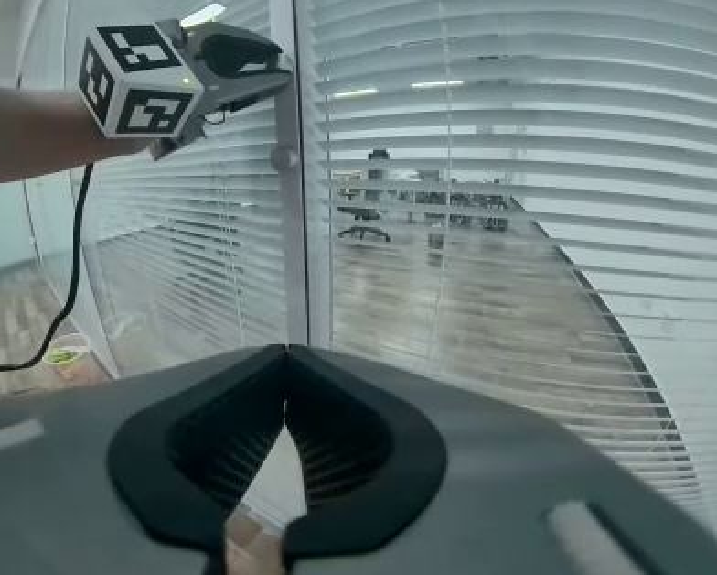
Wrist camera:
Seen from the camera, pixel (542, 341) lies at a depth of 21.2 cm.
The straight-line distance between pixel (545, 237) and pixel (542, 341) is 8.2 cm.
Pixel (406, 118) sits 18.0 cm from the camera.
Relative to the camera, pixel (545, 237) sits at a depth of 18.2 cm.
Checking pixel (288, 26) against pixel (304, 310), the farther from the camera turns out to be pixel (304, 310).
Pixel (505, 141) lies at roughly 16.6 cm from the camera.
